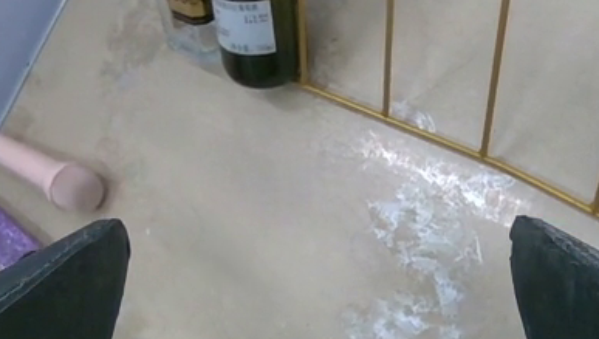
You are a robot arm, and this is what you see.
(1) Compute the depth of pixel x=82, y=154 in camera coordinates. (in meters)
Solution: That's 0.720 meters.
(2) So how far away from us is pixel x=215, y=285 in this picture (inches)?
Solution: It's 23.3 inches away.
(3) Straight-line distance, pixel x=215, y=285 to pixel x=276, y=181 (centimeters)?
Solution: Estimated: 10.5 centimeters.
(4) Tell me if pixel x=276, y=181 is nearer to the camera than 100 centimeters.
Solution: yes
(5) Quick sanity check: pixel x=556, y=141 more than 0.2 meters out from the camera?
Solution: yes
